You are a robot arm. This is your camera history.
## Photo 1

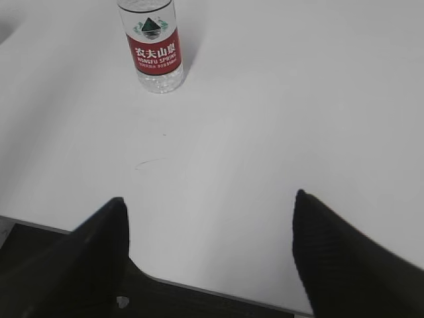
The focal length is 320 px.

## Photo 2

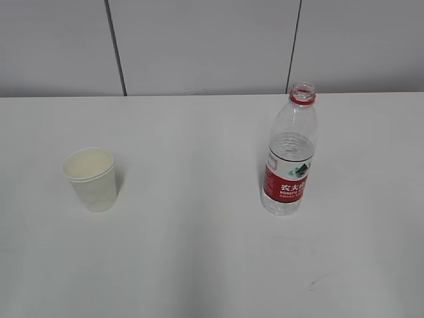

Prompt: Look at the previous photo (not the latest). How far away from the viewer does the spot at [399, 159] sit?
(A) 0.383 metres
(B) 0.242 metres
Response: A

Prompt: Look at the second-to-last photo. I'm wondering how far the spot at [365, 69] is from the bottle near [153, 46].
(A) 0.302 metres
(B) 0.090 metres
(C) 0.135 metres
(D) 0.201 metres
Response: A

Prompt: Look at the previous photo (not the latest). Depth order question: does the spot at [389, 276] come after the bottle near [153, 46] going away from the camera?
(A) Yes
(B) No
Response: B

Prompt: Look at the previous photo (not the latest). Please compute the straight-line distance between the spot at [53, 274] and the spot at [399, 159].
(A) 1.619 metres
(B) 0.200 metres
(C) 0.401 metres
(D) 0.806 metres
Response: C

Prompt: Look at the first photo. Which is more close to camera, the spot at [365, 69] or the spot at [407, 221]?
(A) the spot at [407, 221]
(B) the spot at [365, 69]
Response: A

